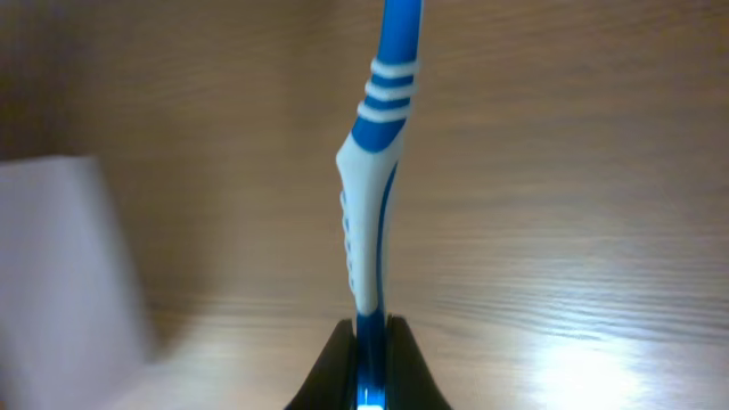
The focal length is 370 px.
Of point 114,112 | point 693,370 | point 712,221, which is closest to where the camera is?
point 712,221

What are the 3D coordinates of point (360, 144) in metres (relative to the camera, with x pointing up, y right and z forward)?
(0.011, 0.000, 0.068)

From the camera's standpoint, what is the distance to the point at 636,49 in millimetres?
181

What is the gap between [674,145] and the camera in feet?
0.612

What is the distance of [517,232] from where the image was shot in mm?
219

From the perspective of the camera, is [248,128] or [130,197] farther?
[130,197]

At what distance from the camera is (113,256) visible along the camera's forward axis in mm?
303

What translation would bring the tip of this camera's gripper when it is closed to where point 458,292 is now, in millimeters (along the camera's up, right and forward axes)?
(-22, 63, 144)

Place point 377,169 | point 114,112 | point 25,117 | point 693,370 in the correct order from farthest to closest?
point 25,117
point 114,112
point 693,370
point 377,169

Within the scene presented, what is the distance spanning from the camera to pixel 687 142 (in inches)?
7.27

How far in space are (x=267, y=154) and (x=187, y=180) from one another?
72 mm

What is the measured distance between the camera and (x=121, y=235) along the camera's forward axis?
307 mm

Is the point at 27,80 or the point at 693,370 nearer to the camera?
the point at 693,370

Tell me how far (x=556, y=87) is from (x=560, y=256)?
0.316ft

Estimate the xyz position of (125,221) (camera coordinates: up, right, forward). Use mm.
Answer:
(-14, -194, 302)

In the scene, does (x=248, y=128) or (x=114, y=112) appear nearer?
(x=248, y=128)

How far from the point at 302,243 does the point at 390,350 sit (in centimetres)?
19.1

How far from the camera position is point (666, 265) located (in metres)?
0.201

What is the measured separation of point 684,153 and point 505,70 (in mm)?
99

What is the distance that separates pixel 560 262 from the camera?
21.6 cm

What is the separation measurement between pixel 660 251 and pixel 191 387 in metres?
0.371

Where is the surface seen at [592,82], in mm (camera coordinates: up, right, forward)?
(63, 120, 190)

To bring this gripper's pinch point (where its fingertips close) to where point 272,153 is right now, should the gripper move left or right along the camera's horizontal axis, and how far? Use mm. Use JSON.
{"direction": "left", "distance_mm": 60}

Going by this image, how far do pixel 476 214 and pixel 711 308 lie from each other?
134mm

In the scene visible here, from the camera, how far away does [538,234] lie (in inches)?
8.49

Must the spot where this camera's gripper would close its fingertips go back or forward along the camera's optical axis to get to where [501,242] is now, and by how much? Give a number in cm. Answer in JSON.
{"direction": "forward", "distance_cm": 12.8}

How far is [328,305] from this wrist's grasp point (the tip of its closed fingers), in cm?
18.0
